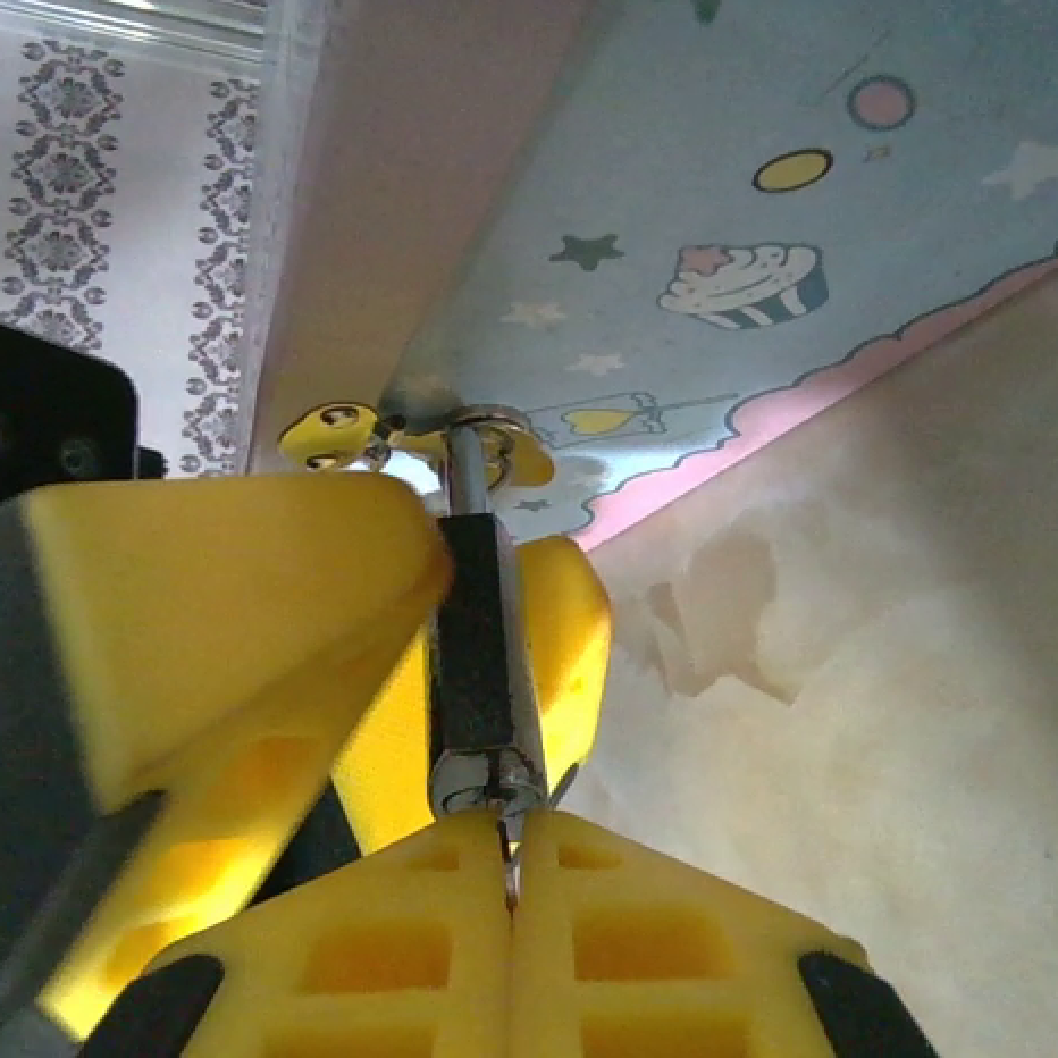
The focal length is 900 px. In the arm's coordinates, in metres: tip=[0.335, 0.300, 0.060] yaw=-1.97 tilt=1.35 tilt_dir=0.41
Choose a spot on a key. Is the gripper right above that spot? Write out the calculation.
Key: at (514, 827)
Going straight down, the gripper lands at: (503, 860)
Gap right in the picture ≈ 0.010 m
Gap up in the picture ≈ 0.003 m
Picture right, in the arm's axes = (cos(yaw), sin(yaw)) = (cos(-1.97), sin(-1.97)) = (-0.389, -0.921)
Picture up, in the arm's axes = (-sin(yaw), cos(yaw)) = (0.921, -0.389)
Move = gap right * picture right + gap up * picture up = 0.010 * (-0.389, -0.921) + 0.003 * (0.921, -0.389) = (-0.001, -0.010) m
Target = tip + move = (0.335, 0.300) + (-0.001, -0.010) = (0.334, 0.290) m
Length of the move = sqrt((-0.001)^2 + (-0.010)^2) = 0.010 m
Lined up (within 0.02 m)? 0.010 < 0.02, so yes
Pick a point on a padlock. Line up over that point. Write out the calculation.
Padlock: at (480, 627)
Going straight down, the gripper lands at: (503, 860)
Gap right in the picture ≈ 0.002 m
Gap up in the picture ≈ 0.024 m
Picture right, in the arm's axes = (cos(yaw), sin(yaw)) = (cos(-1.97), sin(-1.97)) = (-0.389, -0.921)
Picture up, in the arm's axes = (-sin(yaw), cos(yaw)) = (0.921, -0.389)
Move = gap right * picture right + gap up * picture up = 0.002 * (-0.389, -0.921) + 0.024 * (0.921, -0.389) = (0.021, -0.011) m
Target = tip + move = (0.335, 0.300) + (0.021, -0.011) = (0.356, 0.289) m
Length of the move = sqrt(0.021^2 + (-0.011)^2) = 0.024 m
Lined up before moving (within 0.02 m)? 0.024 >= 0.02, so no
